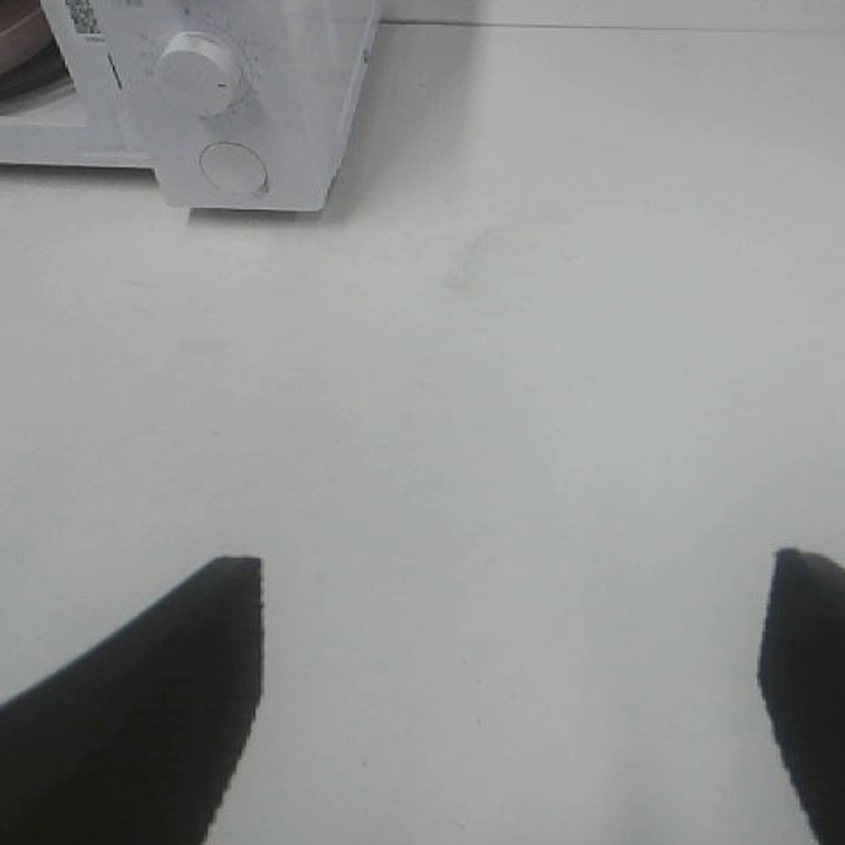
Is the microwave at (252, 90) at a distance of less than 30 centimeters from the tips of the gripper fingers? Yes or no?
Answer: No
